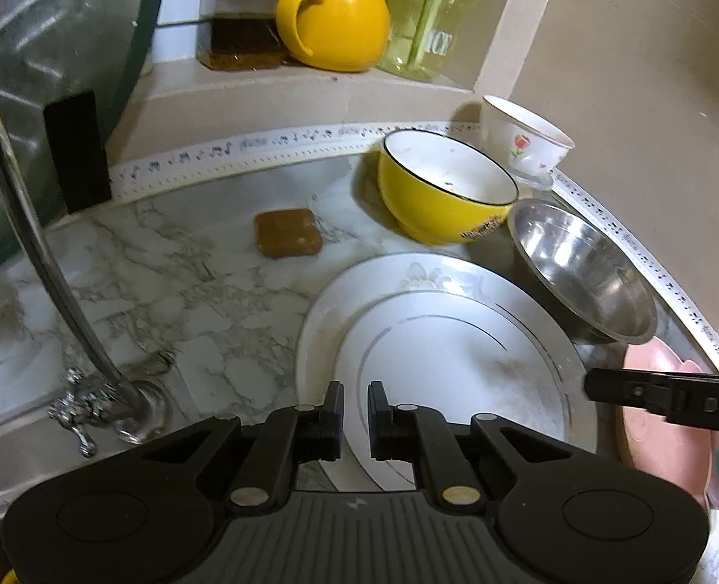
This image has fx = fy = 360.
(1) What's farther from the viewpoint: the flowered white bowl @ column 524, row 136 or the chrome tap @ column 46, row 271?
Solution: the flowered white bowl
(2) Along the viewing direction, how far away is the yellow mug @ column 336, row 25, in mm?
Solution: roughly 232 millimetres
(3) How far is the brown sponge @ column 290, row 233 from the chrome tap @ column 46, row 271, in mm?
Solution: roughly 200 millimetres
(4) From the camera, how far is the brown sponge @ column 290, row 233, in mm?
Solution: roughly 279 millimetres
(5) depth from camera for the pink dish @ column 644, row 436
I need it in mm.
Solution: roughly 231 millimetres
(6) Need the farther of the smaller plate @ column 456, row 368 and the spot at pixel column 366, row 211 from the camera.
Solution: the spot at pixel column 366, row 211
